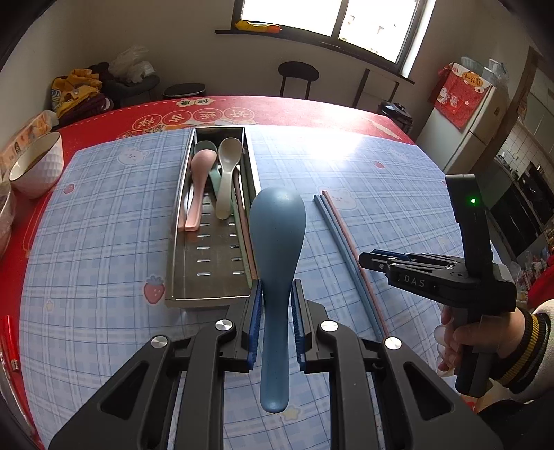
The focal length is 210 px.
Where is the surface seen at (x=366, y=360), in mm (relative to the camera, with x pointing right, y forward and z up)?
(33, 61, -47)

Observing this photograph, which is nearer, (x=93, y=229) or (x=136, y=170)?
(x=93, y=229)

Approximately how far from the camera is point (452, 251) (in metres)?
0.301

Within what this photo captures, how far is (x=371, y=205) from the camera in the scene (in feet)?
1.056

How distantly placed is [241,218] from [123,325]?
18.2cm

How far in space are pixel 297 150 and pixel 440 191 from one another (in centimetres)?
38.8

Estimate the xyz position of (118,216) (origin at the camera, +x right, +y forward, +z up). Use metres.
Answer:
(-0.207, 0.226, 0.018)

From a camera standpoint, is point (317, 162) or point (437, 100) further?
point (437, 100)

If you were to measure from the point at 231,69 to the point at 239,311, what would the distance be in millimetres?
1315

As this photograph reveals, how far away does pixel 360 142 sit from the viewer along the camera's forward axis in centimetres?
46.2

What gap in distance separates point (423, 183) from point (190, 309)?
53.4cm

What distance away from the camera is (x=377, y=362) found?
6.1cm

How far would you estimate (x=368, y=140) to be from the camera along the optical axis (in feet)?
1.590

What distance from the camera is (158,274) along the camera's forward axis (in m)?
0.197

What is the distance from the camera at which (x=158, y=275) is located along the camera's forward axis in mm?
196

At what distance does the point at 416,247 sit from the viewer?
286mm

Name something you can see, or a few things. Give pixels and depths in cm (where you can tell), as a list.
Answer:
- white bowl [35,166]
- pink spoon [199,183]: 26.3 cm
- steel tray [173,249]: 17.4 cm
- blue spoon [277,235]: 12.1 cm
- beige spoon [227,173]: 26.6 cm
